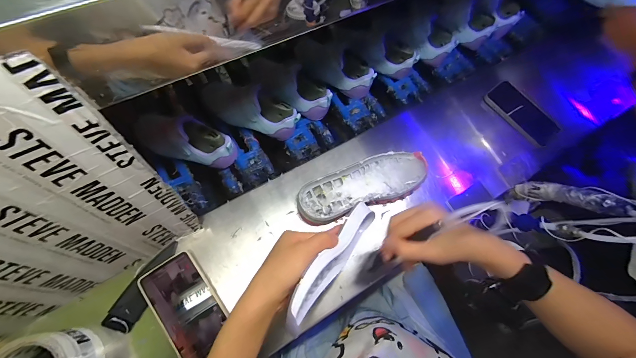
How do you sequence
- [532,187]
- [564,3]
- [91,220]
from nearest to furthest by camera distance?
1. [91,220]
2. [532,187]
3. [564,3]

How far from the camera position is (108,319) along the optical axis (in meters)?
0.400

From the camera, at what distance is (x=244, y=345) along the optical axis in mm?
279

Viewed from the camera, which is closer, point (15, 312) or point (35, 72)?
point (35, 72)

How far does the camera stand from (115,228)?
34.6 cm

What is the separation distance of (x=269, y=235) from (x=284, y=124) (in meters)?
0.210

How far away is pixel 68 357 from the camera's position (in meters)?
0.334

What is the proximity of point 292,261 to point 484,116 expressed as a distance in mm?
580

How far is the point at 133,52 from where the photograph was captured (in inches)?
15.68

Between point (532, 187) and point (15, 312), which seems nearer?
point (15, 312)

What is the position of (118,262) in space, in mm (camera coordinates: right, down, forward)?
(-290, 121, 407)

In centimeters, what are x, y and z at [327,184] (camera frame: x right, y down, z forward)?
(1.8, 0.9, 49.9)

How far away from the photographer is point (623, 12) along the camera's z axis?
53.4 cm

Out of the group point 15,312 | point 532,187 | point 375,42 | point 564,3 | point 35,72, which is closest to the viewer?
point 35,72

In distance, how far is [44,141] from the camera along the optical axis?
22.1 centimetres

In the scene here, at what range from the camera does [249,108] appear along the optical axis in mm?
530

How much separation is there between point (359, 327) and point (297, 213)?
0.213m

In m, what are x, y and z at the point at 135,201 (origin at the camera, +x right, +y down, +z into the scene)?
(-0.214, 0.026, 0.329)

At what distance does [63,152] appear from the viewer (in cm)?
23.8

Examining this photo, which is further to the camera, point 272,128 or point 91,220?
point 272,128

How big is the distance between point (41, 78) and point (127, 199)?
159 mm

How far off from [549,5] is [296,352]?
1.133 m

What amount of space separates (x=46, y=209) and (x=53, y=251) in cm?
8.1
